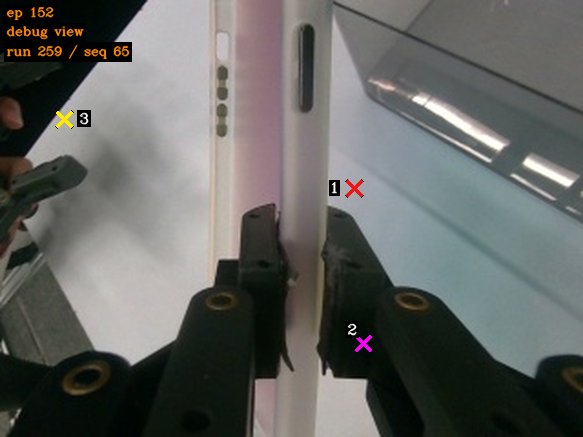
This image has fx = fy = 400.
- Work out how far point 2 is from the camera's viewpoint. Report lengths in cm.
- 8.0 centimetres
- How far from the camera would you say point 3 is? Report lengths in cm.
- 41.1 centimetres
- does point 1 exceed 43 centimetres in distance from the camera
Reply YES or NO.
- NO
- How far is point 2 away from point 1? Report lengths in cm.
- 20.0 centimetres
